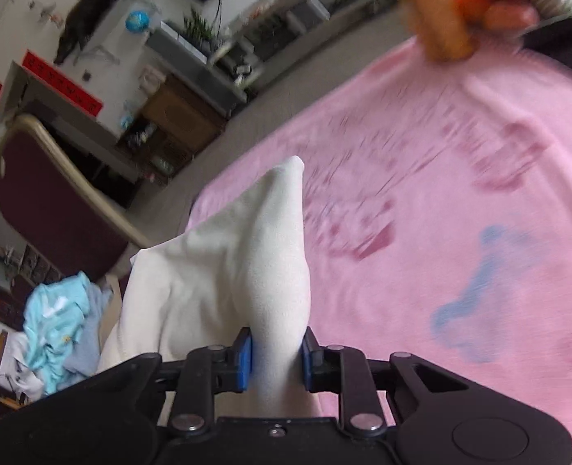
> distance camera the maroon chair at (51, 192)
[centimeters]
54.8 centimeters.
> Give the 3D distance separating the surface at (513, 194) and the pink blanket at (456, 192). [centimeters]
6.0 centimeters.
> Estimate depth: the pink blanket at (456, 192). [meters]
0.263 meters.
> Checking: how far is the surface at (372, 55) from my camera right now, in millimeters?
1434 millimeters.
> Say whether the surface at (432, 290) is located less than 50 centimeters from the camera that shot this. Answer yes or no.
Yes.
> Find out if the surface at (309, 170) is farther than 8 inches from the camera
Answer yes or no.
Yes.
